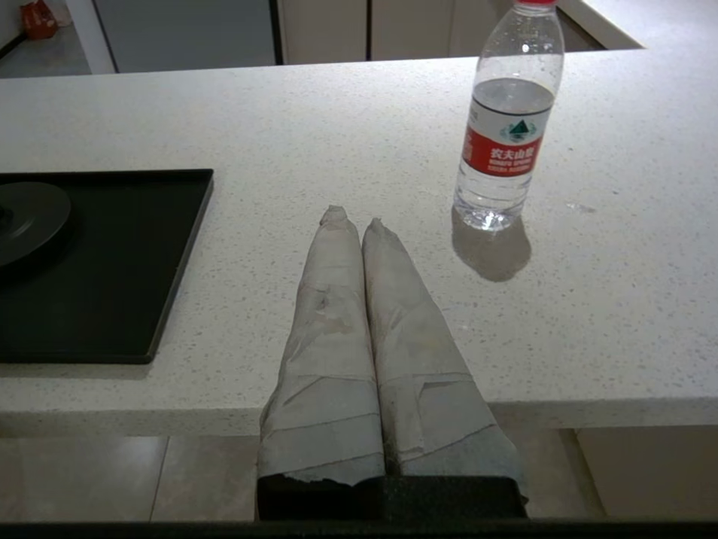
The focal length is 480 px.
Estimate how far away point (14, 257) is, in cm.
42.4
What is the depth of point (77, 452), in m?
1.143
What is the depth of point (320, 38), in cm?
164.7
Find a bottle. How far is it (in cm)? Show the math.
Location: (521, 55)
Edges: (471, 105), (547, 120)
Size in pixels = √((547 - 471)² + (120 - 105)²) = 77 px
Physical size ≈ 5.7 cm
Distance = focal length · physical size / size in pixels = 480 · 5.7 / 77 = 35.5 cm
